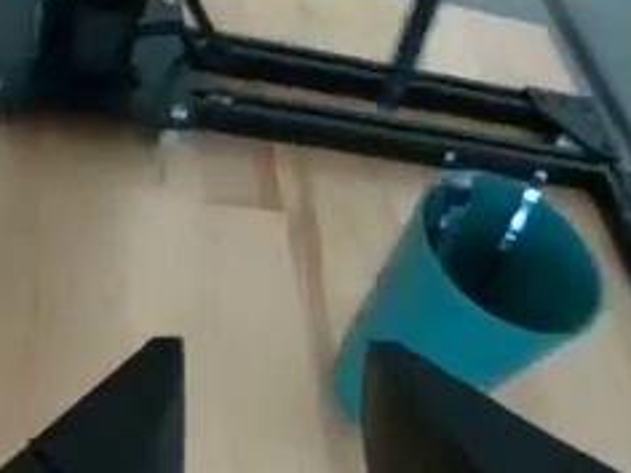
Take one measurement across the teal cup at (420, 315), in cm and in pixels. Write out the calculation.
Actual span ≈ 12.8 cm
Edges: (335, 371), (566, 220)
Span in the image = √((566 - 335)² + (371 - 220)²) = 276 px
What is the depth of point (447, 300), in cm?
34.3
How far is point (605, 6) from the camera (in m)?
2.694
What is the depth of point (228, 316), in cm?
44.9
